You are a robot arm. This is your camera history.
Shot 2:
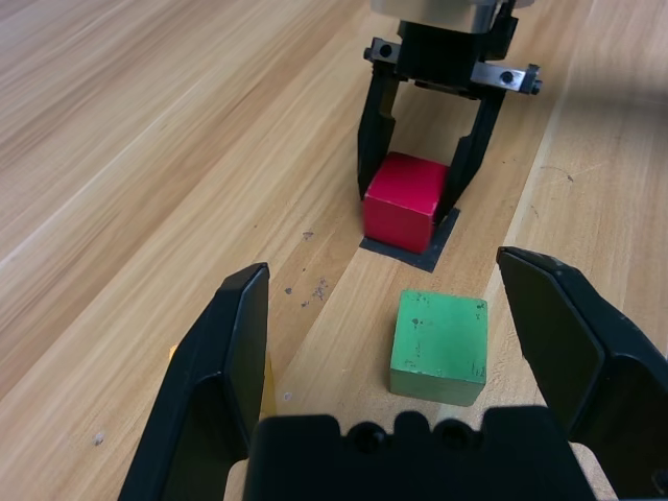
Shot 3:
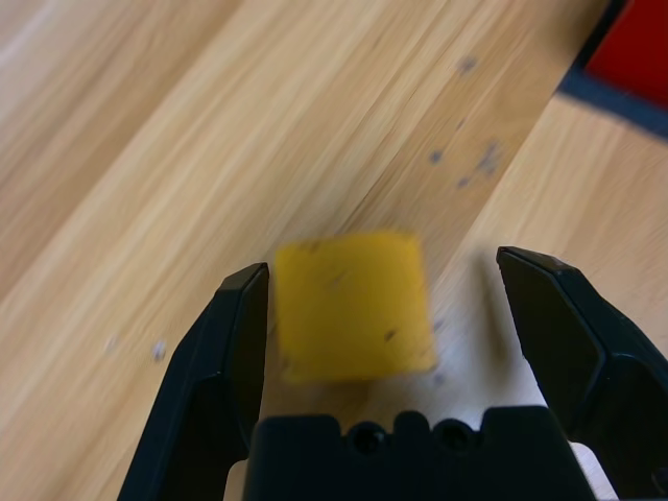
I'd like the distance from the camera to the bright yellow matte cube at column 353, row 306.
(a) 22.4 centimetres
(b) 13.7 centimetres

b

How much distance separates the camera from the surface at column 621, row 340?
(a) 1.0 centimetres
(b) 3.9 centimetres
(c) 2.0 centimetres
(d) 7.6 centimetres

d

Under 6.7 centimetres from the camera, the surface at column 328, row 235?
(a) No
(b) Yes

a

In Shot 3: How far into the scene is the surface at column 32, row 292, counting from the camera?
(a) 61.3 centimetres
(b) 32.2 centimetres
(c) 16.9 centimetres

c

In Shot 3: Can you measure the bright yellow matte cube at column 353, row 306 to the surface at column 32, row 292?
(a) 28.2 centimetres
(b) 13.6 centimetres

b

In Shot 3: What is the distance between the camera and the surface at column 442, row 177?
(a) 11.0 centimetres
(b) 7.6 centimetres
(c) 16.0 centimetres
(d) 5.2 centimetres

c

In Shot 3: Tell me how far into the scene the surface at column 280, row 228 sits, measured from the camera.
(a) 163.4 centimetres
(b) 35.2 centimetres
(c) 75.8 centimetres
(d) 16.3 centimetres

d

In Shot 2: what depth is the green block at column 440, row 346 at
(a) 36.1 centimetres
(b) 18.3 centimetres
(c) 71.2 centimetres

b

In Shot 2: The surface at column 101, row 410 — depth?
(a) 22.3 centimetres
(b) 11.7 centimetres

a

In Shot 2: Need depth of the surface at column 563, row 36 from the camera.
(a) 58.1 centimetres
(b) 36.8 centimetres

b

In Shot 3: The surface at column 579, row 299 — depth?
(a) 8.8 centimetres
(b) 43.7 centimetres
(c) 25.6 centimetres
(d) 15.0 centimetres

a

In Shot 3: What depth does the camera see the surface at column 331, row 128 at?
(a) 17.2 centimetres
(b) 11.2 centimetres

a

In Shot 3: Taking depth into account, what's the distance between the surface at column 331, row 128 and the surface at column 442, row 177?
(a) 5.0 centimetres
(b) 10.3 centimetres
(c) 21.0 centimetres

a

